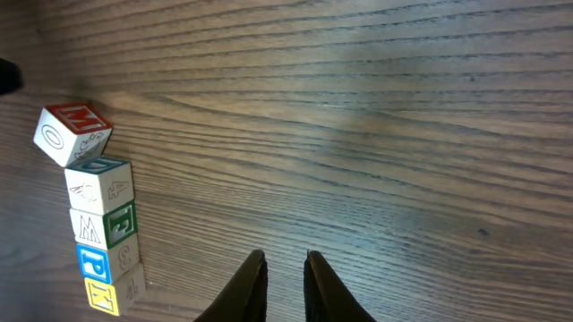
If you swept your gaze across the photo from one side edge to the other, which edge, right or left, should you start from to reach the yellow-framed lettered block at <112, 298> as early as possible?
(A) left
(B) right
(A) left
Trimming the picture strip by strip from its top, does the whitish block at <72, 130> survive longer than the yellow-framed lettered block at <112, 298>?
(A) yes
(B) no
(B) no
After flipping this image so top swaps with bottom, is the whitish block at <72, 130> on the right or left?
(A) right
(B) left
(B) left
